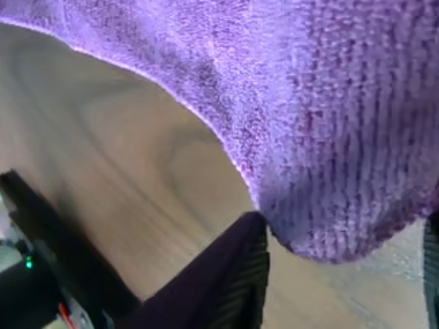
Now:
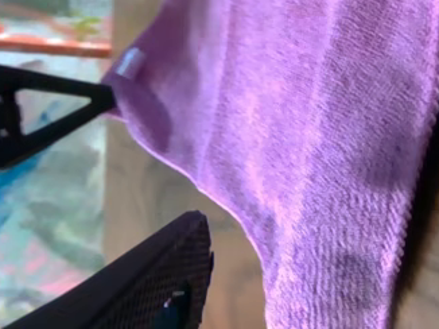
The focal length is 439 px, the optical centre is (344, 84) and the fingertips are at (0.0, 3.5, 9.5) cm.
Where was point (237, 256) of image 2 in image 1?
[158, 123]
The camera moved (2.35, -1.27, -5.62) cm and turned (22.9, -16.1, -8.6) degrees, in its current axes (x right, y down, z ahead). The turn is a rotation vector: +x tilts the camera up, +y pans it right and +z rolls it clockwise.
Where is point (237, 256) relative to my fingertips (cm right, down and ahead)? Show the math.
In image 1: (158, 123)
Lens distortion: small, but there's too little parallax to triangulate reliably
Depth ~ 22.2 cm
Right of the camera = (x - centre x) * depth / focal length = (237 - 344) * 22.2 / 439 = -5.4 cm
Down from the camera = (y - centre y) * depth / focal length = (256 - 84) * 22.2 / 439 = 8.7 cm
Offset = (right, down, depth) - fingertips = (-5.4, 8.7, 22.2) - (0.0, 3.5, 9.5) = (-5.4, 5.2, 12.7) cm
If I closed now, would that point be between the fingertips? no
